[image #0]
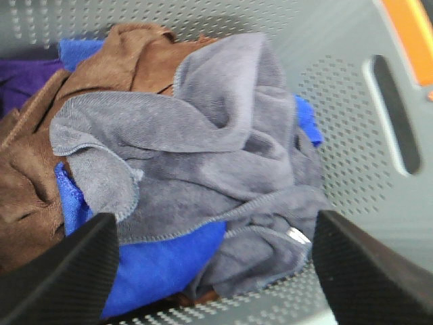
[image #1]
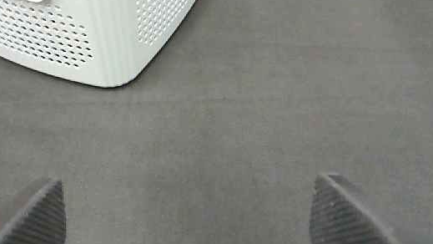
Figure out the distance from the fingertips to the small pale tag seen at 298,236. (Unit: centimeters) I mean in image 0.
Estimated at 22.6 centimetres.
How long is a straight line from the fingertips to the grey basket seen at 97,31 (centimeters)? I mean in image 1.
roughly 31.7 centimetres
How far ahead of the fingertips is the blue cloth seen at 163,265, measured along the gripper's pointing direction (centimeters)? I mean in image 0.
10.6 centimetres or so.
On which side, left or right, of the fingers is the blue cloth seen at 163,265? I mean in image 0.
The blue cloth seen at 163,265? left.
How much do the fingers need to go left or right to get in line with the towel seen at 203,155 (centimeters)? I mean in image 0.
Just about 0.7 centimetres to the left.
